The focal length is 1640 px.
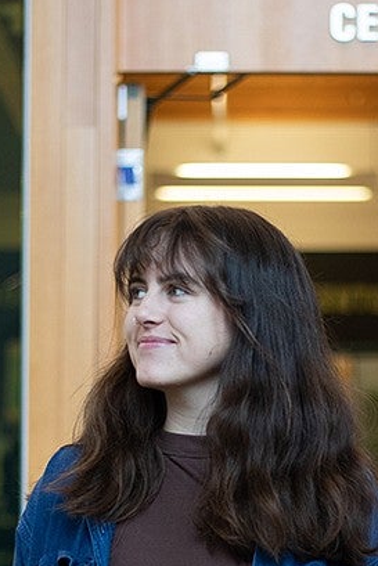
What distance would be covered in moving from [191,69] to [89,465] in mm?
1471

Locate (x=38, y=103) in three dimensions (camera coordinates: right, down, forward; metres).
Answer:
(-0.35, -0.42, 3.79)

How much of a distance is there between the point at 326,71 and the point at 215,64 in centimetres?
26

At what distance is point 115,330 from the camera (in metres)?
3.70

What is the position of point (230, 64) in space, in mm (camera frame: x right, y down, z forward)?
(97, -511, 3810)

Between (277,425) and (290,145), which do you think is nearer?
(277,425)

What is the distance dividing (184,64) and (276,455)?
1502 millimetres

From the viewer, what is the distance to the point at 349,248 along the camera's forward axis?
26.4 feet

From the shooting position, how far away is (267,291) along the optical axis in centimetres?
254

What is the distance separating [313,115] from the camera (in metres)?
5.63

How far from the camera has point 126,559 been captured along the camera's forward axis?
2473 mm

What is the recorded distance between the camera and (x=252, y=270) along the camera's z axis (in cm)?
253

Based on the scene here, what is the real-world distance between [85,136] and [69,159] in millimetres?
65

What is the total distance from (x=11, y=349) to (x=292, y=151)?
346 centimetres

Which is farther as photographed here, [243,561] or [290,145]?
[290,145]

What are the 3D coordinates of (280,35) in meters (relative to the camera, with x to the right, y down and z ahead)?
(0.21, -0.58, 3.81)

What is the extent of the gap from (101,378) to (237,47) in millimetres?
1338

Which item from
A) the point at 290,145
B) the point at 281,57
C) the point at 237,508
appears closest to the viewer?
the point at 237,508

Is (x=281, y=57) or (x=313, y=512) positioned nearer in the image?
(x=313, y=512)

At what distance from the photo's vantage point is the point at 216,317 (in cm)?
252

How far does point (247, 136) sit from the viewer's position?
6943 mm

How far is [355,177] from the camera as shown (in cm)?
732

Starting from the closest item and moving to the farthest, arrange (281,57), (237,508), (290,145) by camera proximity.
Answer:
(237,508) → (281,57) → (290,145)
